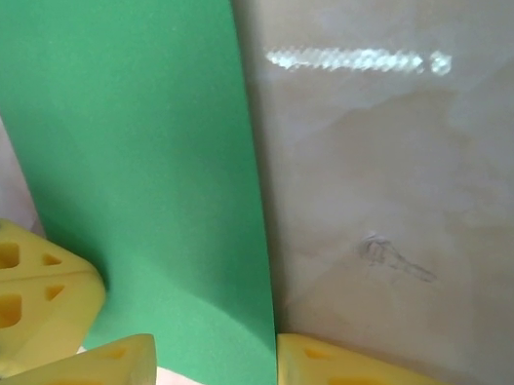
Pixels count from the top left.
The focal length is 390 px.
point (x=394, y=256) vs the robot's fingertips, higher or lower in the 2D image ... Higher
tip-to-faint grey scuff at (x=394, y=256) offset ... Right by 3.3 cm / up by 3.3 cm / back by 0.9 cm
